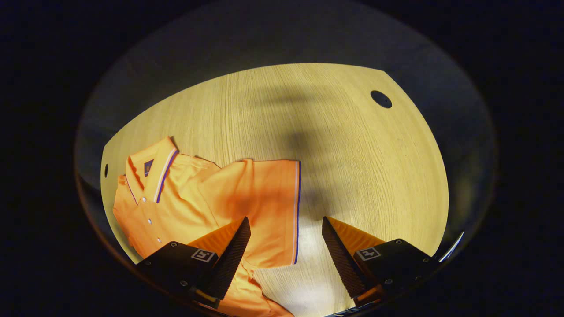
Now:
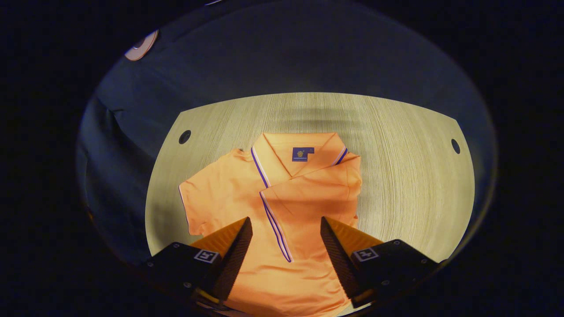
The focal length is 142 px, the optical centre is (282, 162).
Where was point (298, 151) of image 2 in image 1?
[146, 166]
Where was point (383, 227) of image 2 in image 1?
hidden
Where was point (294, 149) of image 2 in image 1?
[144, 164]
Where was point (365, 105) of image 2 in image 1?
[216, 85]
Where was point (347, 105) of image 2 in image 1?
[193, 96]
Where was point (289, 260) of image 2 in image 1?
hidden
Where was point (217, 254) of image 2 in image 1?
on the gripper
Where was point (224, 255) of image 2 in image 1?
on the gripper
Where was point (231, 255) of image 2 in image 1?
on the gripper
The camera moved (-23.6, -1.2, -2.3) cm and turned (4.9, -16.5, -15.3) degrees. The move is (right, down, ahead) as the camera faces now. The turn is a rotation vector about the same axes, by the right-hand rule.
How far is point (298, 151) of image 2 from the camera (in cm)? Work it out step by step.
In image 1: (146, 166)
Lens distortion: too large to triangulate
Depth ≈ 27.5 cm
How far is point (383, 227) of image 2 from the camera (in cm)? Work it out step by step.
In image 1: hidden, so can't triangulate
Depth ≈ 18.5 cm
